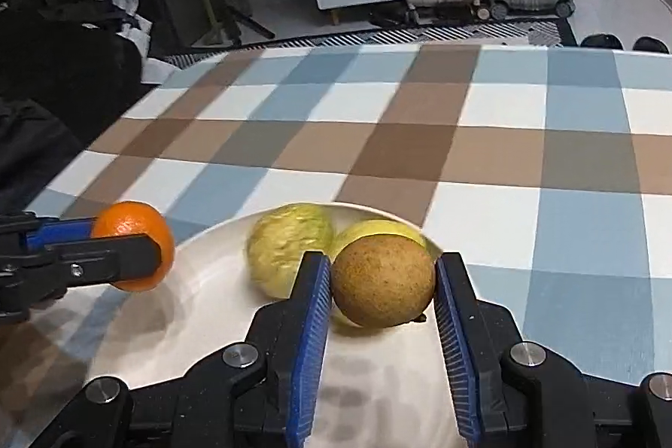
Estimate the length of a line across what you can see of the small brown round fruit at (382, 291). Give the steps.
Real span ≈ 2.4 cm
Edge pixels: (382, 234), (382, 327)
Apparent span = 327 - 234 = 93 px
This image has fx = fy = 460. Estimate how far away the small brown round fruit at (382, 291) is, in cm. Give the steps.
Distance = focal length × real span / apparent span = 460 × 2.4 / 93 = 11.9 cm
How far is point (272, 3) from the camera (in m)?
2.27
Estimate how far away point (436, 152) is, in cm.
32.8
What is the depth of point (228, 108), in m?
0.45
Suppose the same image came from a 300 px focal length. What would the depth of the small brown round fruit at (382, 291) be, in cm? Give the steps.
Distance = focal length × real span / apparent span = 300 × 2.4 / 93 = 7.7 cm
